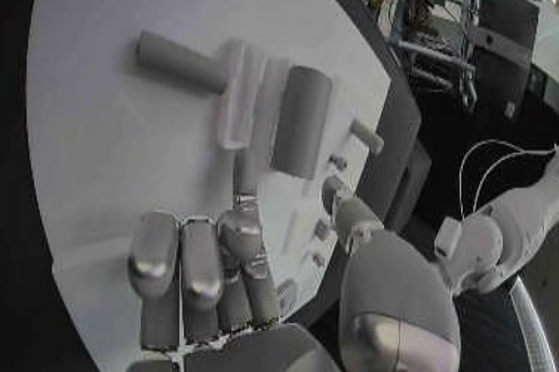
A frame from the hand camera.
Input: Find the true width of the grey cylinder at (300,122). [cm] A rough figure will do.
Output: 3 cm
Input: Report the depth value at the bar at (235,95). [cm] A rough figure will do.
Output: 11 cm
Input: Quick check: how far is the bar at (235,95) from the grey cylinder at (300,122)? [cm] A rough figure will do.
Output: 4 cm
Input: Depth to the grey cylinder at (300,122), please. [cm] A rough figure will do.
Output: 13 cm
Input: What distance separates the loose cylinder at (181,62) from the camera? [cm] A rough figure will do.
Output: 8 cm
